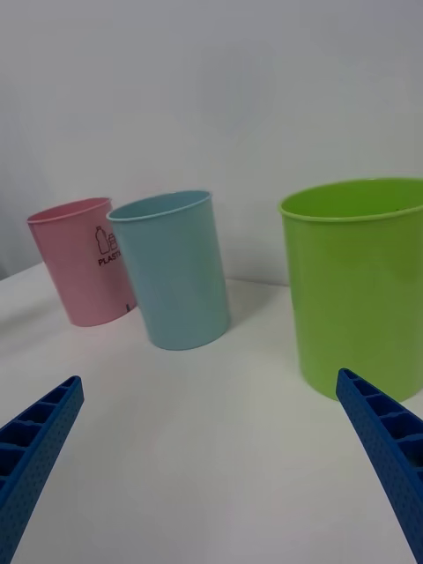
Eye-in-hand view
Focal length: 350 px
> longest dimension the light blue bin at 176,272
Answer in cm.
26 cm
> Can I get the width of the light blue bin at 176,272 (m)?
0.14 m
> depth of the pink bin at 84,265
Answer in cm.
62 cm
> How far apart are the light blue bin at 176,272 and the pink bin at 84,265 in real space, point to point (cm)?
23 cm
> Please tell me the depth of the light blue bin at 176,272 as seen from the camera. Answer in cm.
48 cm
